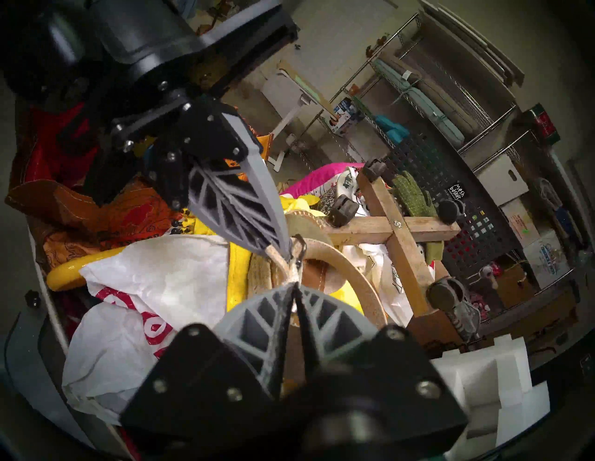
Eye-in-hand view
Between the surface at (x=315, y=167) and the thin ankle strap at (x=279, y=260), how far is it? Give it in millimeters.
Best guess: 2514mm.
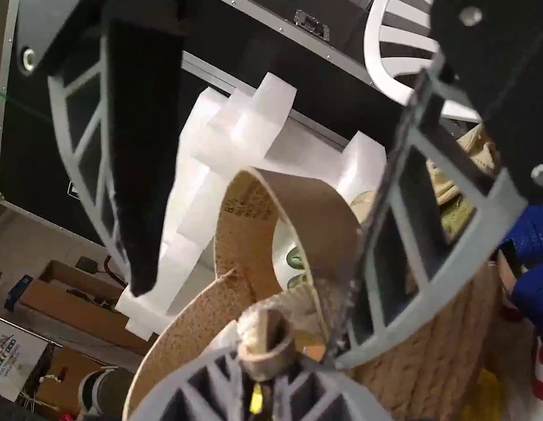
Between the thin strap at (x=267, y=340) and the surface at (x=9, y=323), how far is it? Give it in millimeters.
Best guess: 2456mm.
